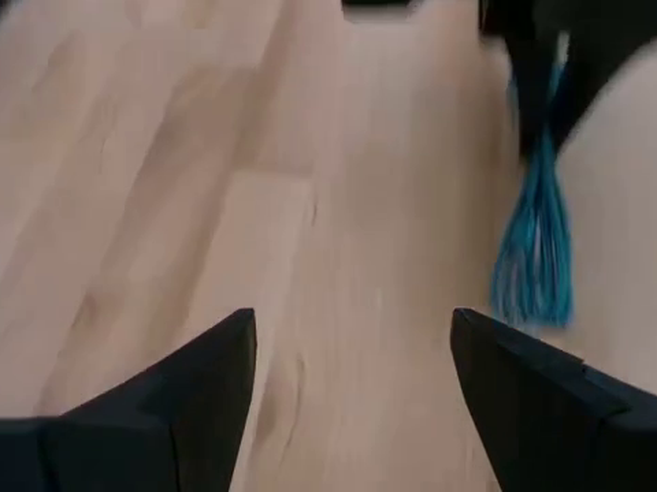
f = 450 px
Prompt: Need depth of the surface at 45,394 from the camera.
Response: About 18.1 centimetres.

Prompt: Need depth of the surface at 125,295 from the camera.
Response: About 20.1 centimetres.

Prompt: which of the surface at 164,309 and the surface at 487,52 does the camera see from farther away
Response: The surface at 487,52.

